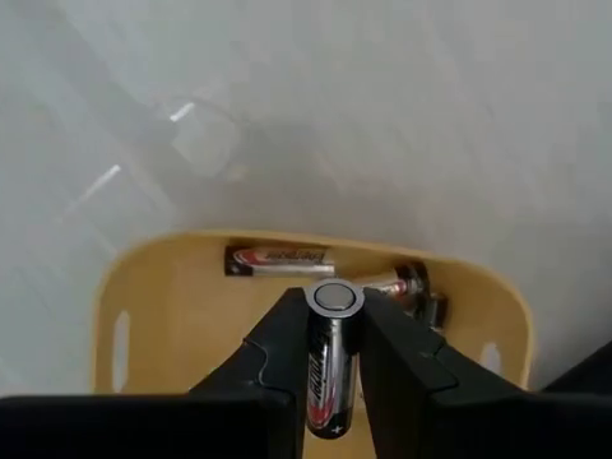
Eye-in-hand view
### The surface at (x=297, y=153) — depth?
195 mm

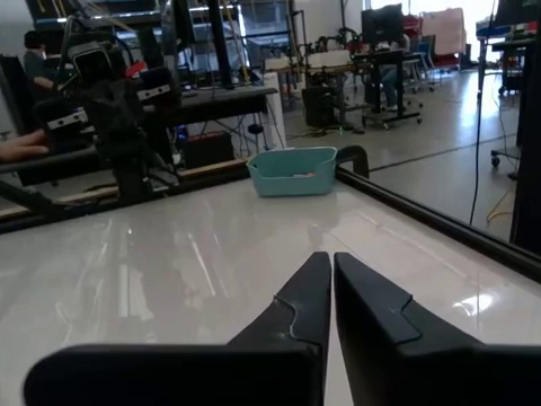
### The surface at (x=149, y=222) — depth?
620 mm

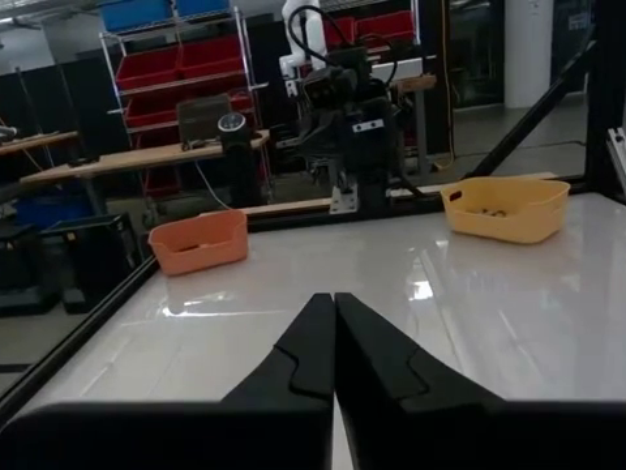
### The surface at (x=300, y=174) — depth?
3868 mm

